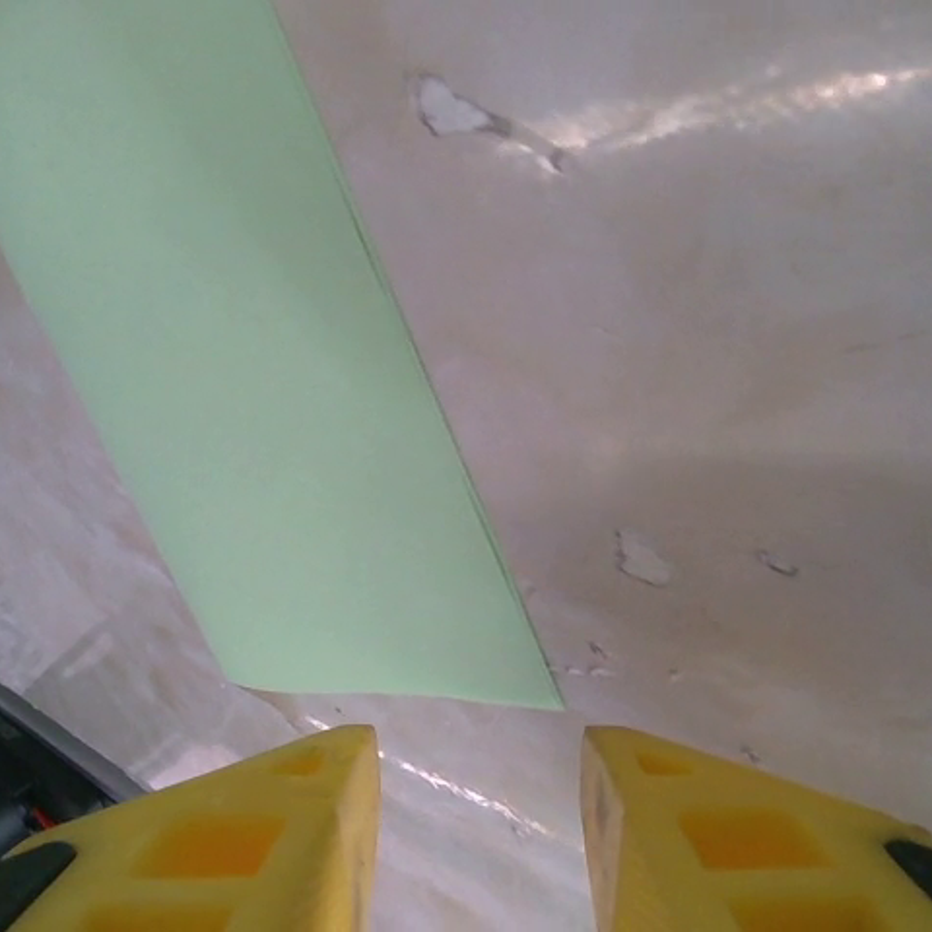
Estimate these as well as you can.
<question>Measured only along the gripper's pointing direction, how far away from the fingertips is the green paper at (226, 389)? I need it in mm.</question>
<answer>55 millimeters</answer>
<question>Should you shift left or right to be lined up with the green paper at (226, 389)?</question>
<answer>left</answer>
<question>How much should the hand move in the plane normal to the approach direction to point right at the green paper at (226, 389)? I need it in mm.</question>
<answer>left by 43 millimeters, up by 29 millimeters</answer>
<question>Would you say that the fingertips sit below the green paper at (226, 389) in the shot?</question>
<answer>yes</answer>
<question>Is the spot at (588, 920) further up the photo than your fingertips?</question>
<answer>no</answer>
